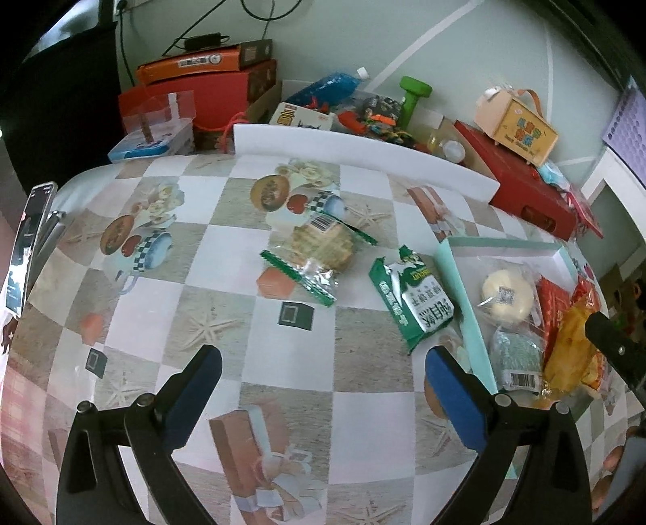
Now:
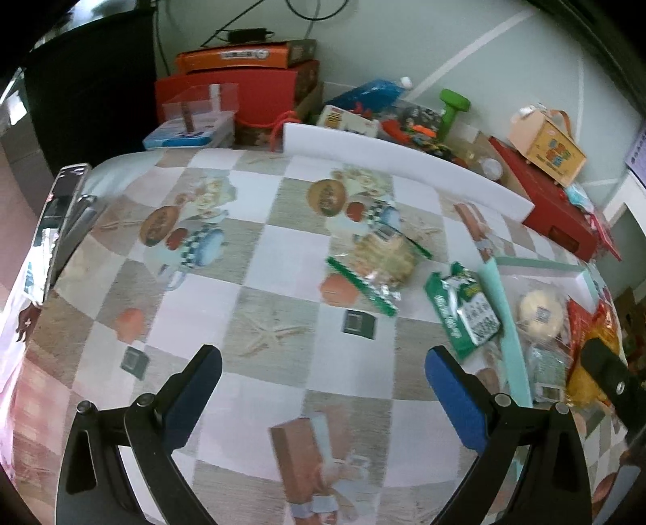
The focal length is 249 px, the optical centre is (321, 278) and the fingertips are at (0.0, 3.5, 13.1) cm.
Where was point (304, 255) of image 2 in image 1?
[243, 250]
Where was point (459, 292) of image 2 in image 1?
[403, 276]
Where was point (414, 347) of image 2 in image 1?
[357, 337]
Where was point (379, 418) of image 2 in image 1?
[318, 411]
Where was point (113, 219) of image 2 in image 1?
[78, 232]
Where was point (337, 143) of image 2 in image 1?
[286, 139]
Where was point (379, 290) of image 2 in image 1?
[315, 280]
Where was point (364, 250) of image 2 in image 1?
[299, 241]
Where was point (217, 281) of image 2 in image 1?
[163, 282]
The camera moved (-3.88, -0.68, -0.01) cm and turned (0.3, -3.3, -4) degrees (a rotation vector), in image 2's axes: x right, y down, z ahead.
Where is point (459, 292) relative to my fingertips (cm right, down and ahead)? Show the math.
In image 1: (403, 276)
Lens distortion: too large to triangulate
Estimated depth ≈ 18.2 cm
Right of the camera ≈ 11.3 cm
Down from the camera ≈ 1.2 cm
From the fingertips = (right, down, depth) − fingertips = (11.3, 1.2, 18.2) − (0.0, 3.5, 13.1) = (11.3, -2.3, 5.1) cm
Between the fingers? no
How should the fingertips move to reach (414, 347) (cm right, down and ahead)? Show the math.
In image 1: (357, 337)
Lens distortion: too large to triangulate
Estimated depth ≈ 17.9 cm
Right of the camera ≈ 7.2 cm
Down from the camera ≈ 5.4 cm
From the fingertips = (right, down, depth) − fingertips = (7.2, 5.4, 17.9) − (0.0, 3.5, 13.1) = (7.2, 1.9, 4.8) cm
Between the fingers? no
